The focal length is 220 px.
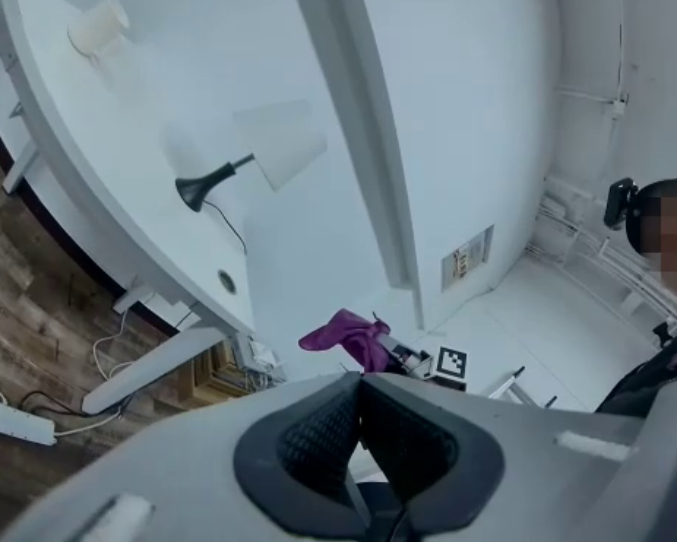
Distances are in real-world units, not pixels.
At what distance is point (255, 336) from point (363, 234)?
0.880 meters

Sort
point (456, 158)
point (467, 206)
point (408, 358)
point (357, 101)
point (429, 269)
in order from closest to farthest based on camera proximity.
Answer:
point (408, 358)
point (357, 101)
point (456, 158)
point (467, 206)
point (429, 269)

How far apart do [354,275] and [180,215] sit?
3.350ft

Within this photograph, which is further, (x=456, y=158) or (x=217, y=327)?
(x=456, y=158)

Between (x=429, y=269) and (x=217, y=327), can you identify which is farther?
(x=429, y=269)

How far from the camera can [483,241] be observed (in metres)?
1.532

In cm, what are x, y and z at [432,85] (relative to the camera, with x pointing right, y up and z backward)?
(35.9, 74.2, -67.4)

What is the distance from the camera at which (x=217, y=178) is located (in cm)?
47.3

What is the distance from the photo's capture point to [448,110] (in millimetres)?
763

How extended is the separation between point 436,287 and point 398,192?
33.46 inches

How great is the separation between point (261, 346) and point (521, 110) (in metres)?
2.103

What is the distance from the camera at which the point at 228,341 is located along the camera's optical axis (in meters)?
1.082

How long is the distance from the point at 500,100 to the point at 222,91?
129.8 cm

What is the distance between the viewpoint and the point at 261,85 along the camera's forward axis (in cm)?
61.1

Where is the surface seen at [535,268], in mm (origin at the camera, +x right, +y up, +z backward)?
(2160, 23, -1908)

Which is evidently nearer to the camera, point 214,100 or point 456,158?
point 214,100

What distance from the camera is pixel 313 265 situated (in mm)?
1160

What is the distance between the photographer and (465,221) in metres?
1.239

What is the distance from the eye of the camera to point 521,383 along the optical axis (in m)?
1.387

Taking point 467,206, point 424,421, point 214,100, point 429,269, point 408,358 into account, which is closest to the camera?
point 424,421

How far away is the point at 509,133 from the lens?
96.1 cm

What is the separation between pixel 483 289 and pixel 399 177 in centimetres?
168.1

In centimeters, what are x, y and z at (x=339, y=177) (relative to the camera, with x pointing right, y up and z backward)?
(0.3, 41.2, -92.8)
